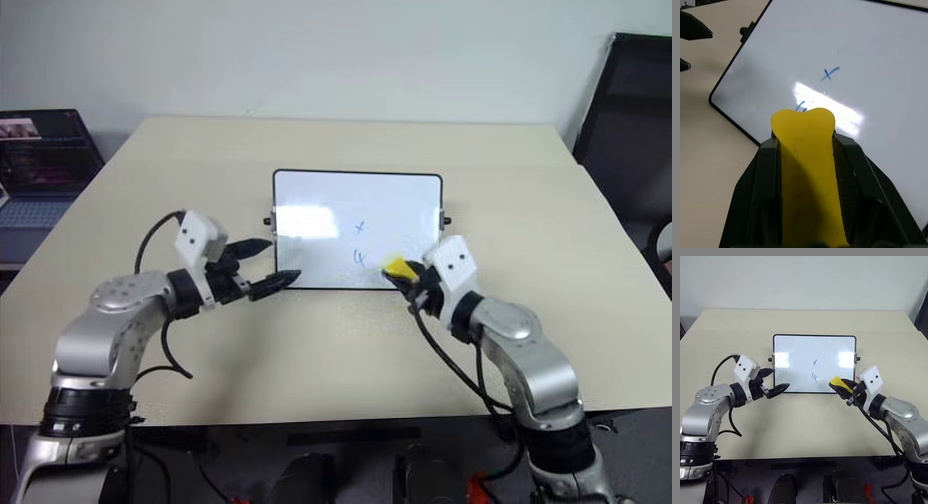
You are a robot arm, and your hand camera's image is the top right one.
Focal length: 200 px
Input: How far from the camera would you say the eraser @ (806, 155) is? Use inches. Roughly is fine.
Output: 4 in.
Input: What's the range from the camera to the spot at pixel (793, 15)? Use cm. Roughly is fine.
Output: 25 cm.
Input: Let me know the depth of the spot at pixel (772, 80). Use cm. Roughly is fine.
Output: 24 cm.
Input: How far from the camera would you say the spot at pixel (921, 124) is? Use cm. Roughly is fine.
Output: 18 cm.
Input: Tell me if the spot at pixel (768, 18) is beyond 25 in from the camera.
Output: No.
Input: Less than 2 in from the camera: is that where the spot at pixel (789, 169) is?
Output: No.
